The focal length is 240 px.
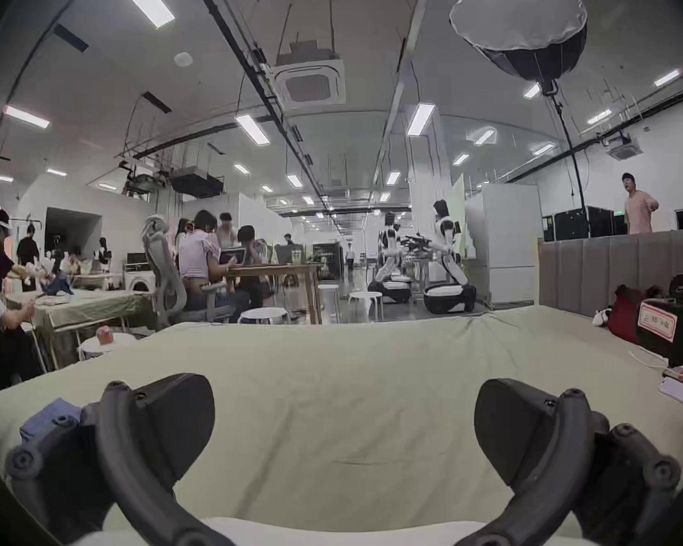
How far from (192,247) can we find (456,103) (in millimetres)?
6613

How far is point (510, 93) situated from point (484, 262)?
4811 millimetres

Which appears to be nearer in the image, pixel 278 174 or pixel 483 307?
pixel 483 307

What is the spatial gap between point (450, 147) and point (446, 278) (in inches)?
183.32

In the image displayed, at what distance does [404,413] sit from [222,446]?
1.071 ft

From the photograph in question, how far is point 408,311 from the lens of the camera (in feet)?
10.849

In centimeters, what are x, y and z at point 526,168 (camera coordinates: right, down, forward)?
(594.9, -333.3, 562.9)

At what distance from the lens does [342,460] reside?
0.914ft

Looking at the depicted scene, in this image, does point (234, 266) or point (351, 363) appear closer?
point (351, 363)

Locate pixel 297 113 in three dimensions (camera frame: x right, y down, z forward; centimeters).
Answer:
(-121.0, -427.0, 539.2)

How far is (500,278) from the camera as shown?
2.807 m

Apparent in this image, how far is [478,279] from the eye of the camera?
316.4 cm

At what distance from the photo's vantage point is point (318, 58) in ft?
7.145

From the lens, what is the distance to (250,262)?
2.311 m

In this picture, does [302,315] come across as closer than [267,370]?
No

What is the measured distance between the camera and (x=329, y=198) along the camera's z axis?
7.838 metres

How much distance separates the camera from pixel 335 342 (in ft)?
2.718

